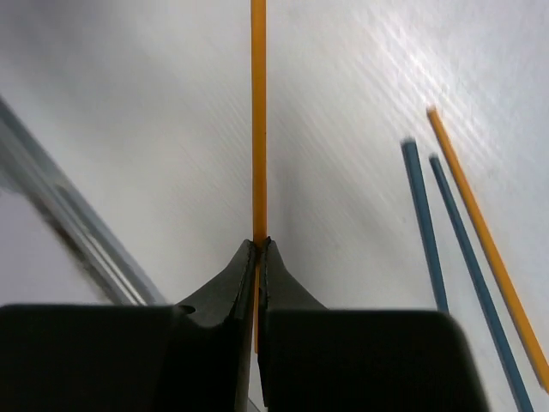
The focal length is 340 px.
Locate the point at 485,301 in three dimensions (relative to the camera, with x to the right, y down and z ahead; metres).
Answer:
(0.131, 0.056, 0.206)

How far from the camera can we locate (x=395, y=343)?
0.105 ft

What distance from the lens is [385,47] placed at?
0.633 ft

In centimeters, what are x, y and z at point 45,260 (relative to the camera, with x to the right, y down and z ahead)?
(-20.2, 4.3, 29.3)

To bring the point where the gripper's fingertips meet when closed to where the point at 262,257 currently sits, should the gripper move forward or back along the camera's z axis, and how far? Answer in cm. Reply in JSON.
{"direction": "back", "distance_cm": 2.8}

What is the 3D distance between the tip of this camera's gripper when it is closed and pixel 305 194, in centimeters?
8.3

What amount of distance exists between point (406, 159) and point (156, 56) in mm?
179

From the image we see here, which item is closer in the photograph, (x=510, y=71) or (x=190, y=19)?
(x=510, y=71)

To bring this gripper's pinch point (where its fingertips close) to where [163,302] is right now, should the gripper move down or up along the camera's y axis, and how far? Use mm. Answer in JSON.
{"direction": "down", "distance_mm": 58}

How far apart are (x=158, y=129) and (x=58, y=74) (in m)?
0.093

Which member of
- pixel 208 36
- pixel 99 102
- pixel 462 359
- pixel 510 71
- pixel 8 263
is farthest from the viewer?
pixel 8 263

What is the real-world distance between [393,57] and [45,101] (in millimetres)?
258

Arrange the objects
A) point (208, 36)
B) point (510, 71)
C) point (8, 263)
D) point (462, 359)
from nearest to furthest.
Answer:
point (462, 359) → point (510, 71) → point (208, 36) → point (8, 263)

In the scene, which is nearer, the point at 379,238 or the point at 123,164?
the point at 379,238

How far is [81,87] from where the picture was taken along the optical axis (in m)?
0.250

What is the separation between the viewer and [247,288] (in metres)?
0.094

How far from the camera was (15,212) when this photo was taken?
0.959 ft

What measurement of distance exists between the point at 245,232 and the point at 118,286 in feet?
0.420

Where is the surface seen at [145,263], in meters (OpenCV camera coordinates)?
(-0.104, 0.042, 0.268)

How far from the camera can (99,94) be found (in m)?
0.247

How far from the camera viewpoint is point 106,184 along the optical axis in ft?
0.860

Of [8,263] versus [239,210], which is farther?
[8,263]

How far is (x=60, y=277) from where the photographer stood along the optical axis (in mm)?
292

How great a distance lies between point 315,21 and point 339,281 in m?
0.165

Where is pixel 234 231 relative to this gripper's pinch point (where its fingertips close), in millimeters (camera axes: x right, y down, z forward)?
(-22, -2, 92)

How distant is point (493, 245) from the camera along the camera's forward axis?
0.652ft
